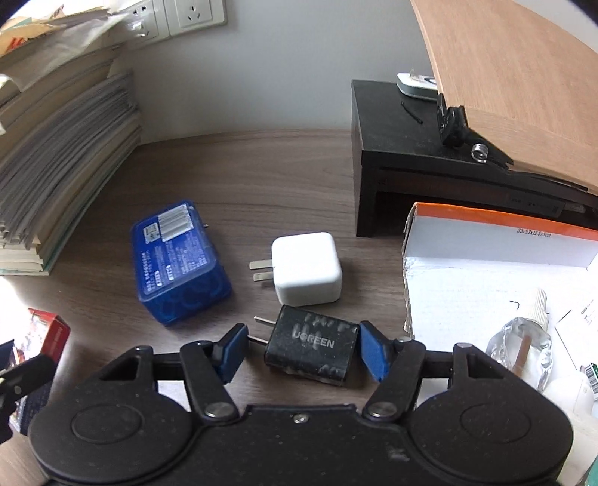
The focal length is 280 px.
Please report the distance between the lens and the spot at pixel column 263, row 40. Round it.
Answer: ~10 inches
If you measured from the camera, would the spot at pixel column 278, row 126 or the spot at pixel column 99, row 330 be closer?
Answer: the spot at pixel column 99, row 330
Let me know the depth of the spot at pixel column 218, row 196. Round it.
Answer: ~10 inches
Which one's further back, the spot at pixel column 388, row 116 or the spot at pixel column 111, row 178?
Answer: the spot at pixel column 111, row 178
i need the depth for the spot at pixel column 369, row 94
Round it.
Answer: ~9 inches
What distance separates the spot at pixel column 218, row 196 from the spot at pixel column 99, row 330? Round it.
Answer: ~7 inches
